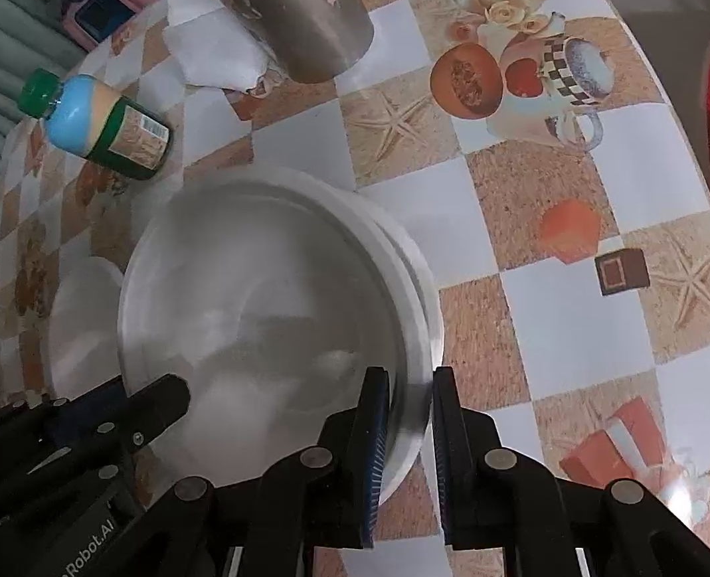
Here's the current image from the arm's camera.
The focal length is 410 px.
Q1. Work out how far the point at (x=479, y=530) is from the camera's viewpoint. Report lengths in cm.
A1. 6.4

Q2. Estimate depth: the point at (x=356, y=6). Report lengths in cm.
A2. 20.0

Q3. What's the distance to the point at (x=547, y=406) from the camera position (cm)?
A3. 17.5

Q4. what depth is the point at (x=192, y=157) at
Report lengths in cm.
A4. 27.3

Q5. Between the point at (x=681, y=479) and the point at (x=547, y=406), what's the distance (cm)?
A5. 8.7

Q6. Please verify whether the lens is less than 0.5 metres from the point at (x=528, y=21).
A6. Yes.

